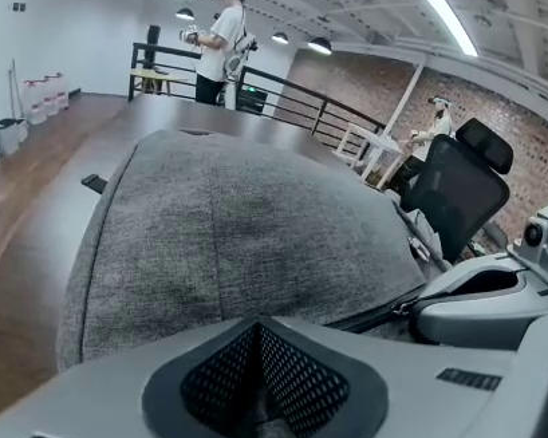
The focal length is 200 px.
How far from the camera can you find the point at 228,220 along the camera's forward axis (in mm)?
127

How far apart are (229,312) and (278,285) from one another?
0.031 m

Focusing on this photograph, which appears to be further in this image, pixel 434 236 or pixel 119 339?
pixel 434 236

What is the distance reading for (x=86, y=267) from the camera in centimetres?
9.3

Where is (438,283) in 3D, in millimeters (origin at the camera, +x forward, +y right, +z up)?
(121, 117, -46)

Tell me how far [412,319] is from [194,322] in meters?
0.150

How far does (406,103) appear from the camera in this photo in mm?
3024

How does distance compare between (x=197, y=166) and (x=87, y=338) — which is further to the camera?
(x=197, y=166)

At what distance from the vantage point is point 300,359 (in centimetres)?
7.0

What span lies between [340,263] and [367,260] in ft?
0.100

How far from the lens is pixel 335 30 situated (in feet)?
12.493

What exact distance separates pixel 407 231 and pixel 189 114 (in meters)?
0.653

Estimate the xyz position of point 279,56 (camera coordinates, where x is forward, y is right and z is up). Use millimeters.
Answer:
(4795, 222, 4611)

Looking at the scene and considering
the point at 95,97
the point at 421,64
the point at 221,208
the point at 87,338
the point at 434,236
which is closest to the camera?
the point at 87,338

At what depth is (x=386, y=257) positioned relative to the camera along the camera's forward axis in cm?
15.0

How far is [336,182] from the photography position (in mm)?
196

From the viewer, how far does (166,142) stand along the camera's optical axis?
0.535ft

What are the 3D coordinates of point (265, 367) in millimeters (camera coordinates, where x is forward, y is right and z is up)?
(91, -3, -76)

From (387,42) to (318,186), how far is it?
5170 mm

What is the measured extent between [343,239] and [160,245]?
124mm

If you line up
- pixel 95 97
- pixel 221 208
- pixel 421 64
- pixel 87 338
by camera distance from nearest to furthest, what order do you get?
pixel 87 338
pixel 221 208
pixel 95 97
pixel 421 64

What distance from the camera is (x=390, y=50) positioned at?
9.973 feet
